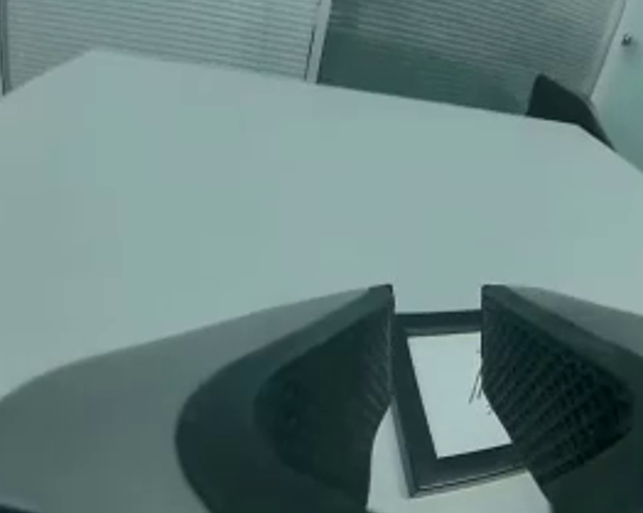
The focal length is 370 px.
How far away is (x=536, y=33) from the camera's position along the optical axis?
1.01 metres

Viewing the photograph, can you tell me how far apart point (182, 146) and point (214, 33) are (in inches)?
34.99

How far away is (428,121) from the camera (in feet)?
1.92

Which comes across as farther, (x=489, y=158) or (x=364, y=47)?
(x=364, y=47)

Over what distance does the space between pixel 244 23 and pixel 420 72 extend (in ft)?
2.06

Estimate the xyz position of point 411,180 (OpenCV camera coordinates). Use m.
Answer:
(0.108, -0.091, 0.448)

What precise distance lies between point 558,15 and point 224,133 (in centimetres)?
129.0

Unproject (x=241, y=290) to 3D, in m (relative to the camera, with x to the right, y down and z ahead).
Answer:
(-0.062, 0.027, 0.311)

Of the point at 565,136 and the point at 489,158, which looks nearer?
the point at 489,158

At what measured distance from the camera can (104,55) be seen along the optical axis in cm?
59.4

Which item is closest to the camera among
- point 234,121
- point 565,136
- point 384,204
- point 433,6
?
point 384,204

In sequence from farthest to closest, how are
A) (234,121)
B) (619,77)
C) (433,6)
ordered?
(619,77) → (433,6) → (234,121)

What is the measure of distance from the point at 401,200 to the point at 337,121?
0.644 ft

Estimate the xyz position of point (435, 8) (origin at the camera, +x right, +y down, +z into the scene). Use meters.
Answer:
(0.342, -0.798, 0.981)

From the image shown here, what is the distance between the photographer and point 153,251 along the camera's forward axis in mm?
326

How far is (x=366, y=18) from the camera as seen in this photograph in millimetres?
1022

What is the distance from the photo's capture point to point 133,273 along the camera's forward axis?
1.011 ft

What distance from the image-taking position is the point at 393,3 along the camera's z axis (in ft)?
3.22

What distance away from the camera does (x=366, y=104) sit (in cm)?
60.0

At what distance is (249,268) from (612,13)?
1597mm

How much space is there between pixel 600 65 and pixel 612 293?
137.2 cm

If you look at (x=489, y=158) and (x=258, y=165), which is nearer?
(x=258, y=165)

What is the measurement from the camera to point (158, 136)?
44.5 cm
